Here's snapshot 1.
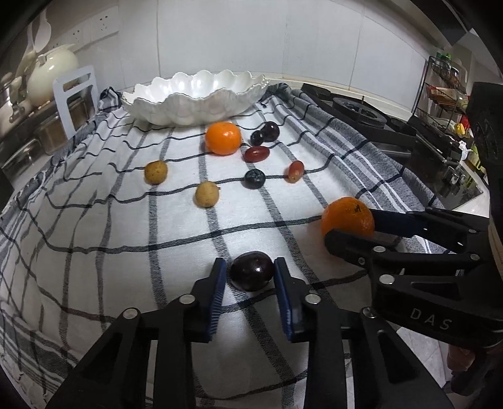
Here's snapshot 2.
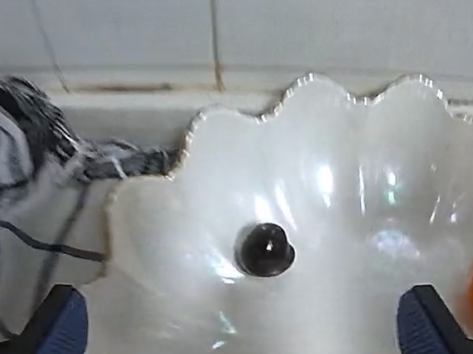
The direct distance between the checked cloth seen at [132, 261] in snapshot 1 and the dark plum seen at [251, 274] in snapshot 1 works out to 0.095 m.
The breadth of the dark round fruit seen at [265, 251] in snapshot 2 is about 0.030 m.
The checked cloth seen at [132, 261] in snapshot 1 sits 0.128 m from the camera.
